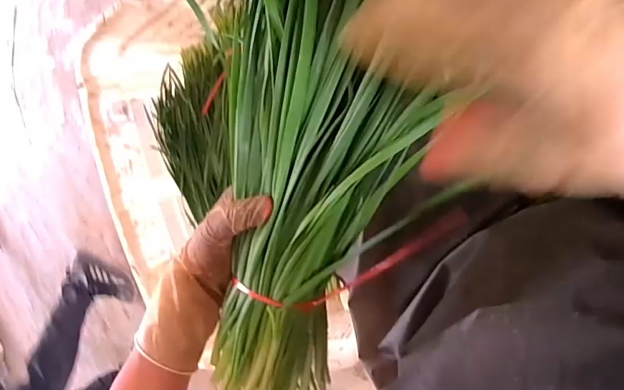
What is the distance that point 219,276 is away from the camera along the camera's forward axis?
35.7cm

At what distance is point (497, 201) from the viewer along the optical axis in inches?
16.35

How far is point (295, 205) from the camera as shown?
1.007 feet

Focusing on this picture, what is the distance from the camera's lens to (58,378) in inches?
42.34

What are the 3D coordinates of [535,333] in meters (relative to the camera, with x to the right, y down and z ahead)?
(0.128, 0.081, 0.222)

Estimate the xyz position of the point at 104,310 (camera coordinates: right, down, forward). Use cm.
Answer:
(-82.8, 43.5, 155.0)

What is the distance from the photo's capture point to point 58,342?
114.5 centimetres

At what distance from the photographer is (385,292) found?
463 millimetres

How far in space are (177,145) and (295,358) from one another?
26.15 inches

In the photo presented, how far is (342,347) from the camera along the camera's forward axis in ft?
2.007

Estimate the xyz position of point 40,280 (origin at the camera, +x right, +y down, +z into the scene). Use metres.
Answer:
(-1.506, 0.433, 2.040)

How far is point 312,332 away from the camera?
35.2cm

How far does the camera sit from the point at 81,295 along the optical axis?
1.323m
